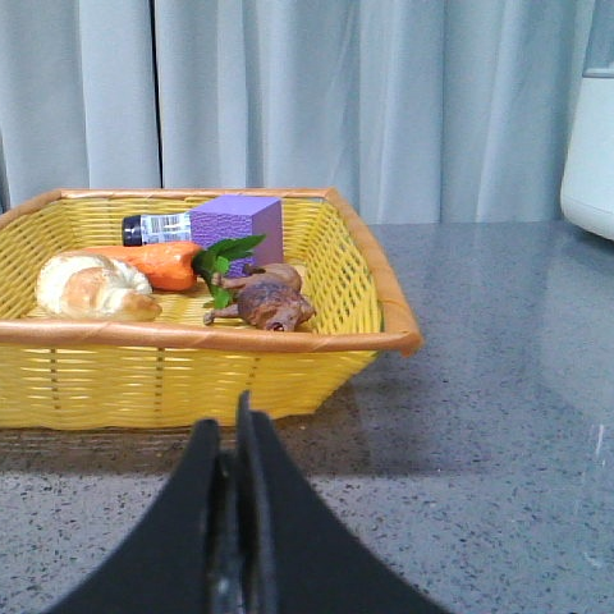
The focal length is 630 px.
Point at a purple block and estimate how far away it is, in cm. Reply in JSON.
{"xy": [238, 230], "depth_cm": 50.9}
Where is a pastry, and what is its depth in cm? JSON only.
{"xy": [91, 287], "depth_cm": 41.3}
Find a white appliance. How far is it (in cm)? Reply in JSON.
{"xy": [601, 140], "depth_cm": 60.3}
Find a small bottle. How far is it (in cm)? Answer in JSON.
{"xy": [155, 228], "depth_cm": 56.5}
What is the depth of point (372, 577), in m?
0.066
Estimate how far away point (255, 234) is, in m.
0.512
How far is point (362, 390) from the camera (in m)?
0.365
